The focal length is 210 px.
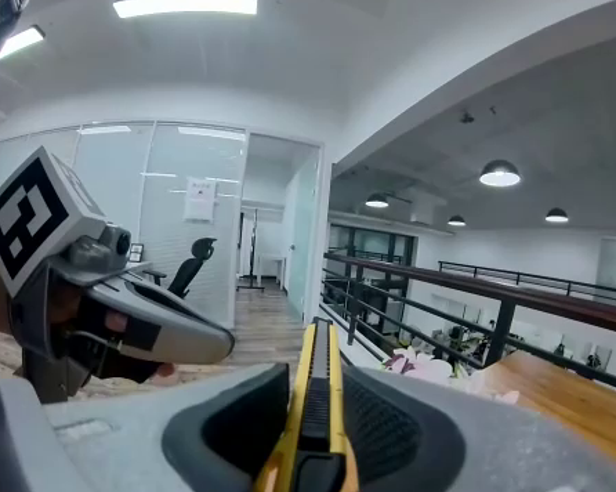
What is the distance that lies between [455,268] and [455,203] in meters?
2.213

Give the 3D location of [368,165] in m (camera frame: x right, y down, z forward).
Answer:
(1.560, -2.136, 5.221)

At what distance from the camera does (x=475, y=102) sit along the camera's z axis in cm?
219.8

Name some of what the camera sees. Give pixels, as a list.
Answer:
- railing (557,303)

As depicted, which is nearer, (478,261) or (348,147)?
(348,147)

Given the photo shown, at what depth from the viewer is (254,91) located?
2.340 metres

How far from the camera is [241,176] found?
2356 mm

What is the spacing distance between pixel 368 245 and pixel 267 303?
4.031m

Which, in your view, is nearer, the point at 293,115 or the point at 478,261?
the point at 293,115

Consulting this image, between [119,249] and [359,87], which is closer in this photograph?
[119,249]

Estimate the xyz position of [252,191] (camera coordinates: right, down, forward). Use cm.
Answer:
(-131.2, -129.3, 479.0)

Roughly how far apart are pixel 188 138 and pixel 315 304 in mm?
2582

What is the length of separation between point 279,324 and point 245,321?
47.4 centimetres

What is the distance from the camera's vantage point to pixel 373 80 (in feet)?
6.071

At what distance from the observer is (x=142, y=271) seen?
177.8 cm

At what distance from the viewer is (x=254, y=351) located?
1.878m

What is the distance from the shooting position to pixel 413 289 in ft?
22.250

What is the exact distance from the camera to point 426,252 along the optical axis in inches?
271.44
